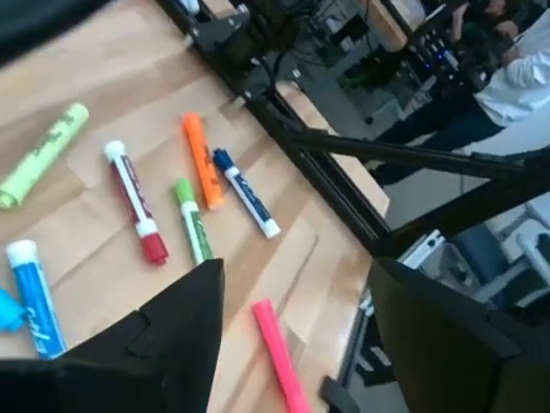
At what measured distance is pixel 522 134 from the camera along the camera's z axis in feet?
11.54

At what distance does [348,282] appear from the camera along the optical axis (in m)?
0.56

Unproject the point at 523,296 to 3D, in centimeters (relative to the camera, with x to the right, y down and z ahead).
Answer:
(106.0, 38.5, 176.6)

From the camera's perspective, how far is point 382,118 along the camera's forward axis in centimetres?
334.4

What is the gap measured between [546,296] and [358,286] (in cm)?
154.8

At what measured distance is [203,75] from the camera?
0.55m

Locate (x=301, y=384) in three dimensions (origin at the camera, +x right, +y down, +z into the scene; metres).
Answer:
(0.027, 0.179, 0.414)

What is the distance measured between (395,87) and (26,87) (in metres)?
3.32

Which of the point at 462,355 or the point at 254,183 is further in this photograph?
the point at 254,183

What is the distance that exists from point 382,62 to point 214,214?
10.106ft

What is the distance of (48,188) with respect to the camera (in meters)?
0.33

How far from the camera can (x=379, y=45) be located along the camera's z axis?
1.67m

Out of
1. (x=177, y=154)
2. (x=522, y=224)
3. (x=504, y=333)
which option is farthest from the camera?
(x=522, y=224)

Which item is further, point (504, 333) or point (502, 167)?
point (502, 167)

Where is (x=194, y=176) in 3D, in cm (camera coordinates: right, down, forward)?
(-8.8, -3.3, 45.0)

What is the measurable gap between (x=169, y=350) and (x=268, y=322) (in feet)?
1.16

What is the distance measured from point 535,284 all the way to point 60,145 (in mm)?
1934

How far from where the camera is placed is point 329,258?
55.6 cm

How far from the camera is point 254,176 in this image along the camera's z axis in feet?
1.73

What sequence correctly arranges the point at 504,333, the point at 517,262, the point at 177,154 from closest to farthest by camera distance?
the point at 504,333, the point at 177,154, the point at 517,262

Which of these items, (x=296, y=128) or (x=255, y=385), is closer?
(x=255, y=385)

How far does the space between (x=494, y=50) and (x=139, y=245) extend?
1738 millimetres

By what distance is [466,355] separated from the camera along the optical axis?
0.218 ft
